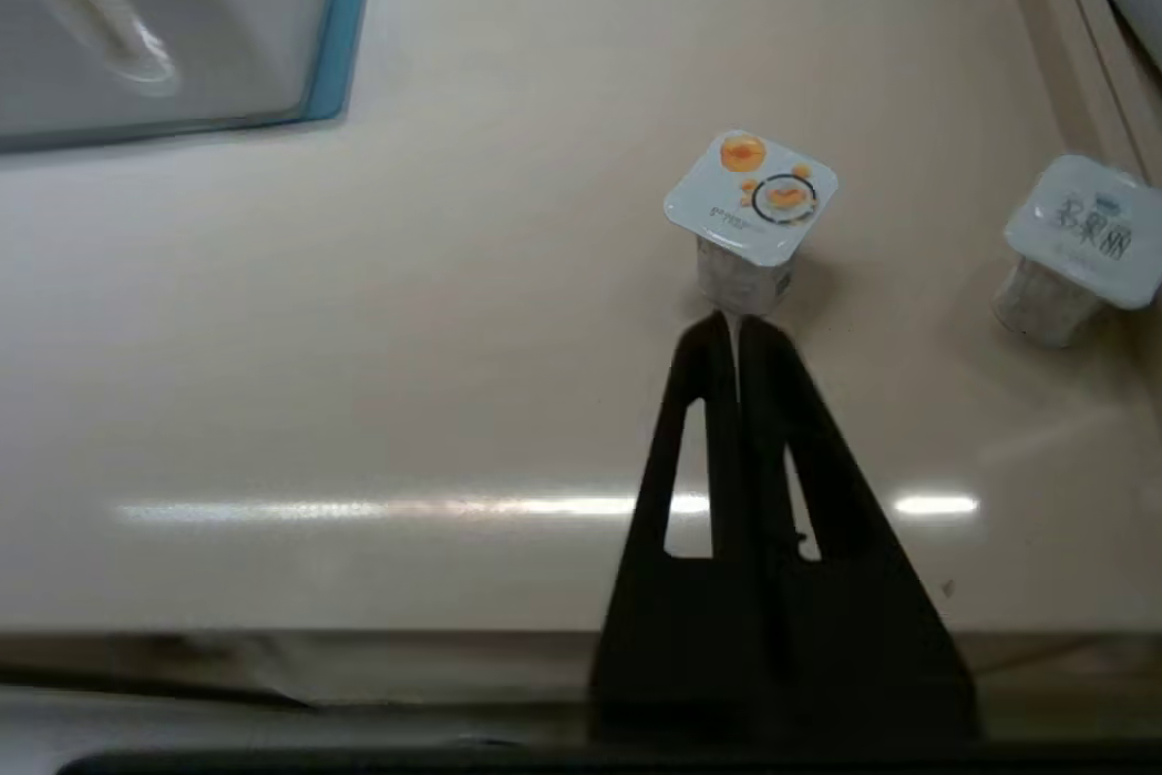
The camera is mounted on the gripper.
Looking at the picture, what's the actual width of the yogurt cup near (752, 194)? 6.3 cm
How far does the camera sit from the yogurt cup near (752, 194)? 32.0 cm
